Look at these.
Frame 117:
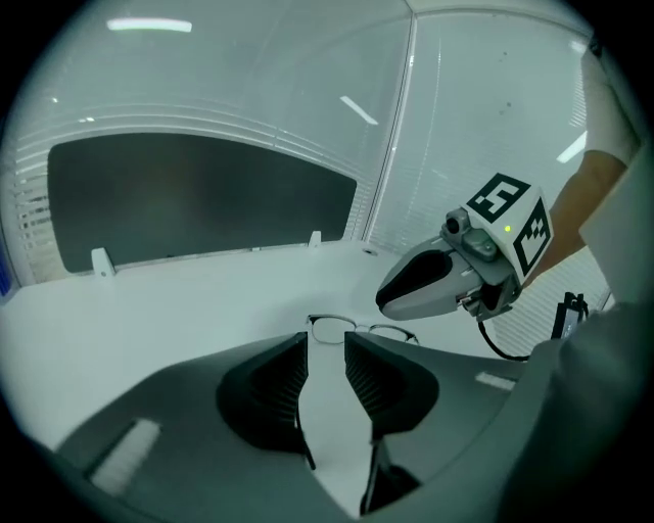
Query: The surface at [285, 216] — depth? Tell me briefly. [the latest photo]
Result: Roughly 39.7 centimetres.
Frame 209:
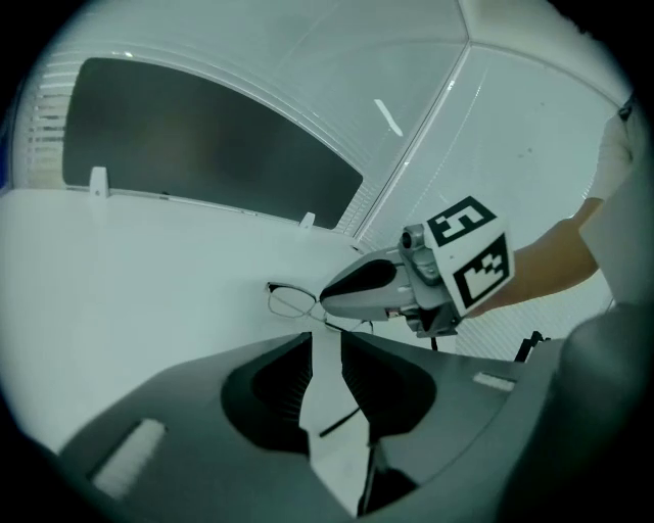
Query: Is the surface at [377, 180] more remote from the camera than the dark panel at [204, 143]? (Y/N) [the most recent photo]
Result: Y
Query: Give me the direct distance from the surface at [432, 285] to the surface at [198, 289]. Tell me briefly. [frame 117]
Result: 33.3 centimetres or so.
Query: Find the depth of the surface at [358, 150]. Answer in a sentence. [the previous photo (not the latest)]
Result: It's 51.7 centimetres away.
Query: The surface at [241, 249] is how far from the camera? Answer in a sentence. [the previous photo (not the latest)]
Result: Its depth is about 35.5 centimetres.
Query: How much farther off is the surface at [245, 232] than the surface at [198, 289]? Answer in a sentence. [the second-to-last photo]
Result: It's 12.7 centimetres farther away.
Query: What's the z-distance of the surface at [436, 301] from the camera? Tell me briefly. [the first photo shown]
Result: Looks like 12.5 centimetres.
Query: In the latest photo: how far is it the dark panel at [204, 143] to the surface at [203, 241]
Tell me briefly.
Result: Roughly 20.5 centimetres.
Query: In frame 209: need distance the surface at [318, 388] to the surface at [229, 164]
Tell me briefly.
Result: Roughly 42.3 centimetres in a straight line.
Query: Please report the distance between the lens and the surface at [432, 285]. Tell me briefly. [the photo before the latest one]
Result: Maybe 13.1 centimetres.
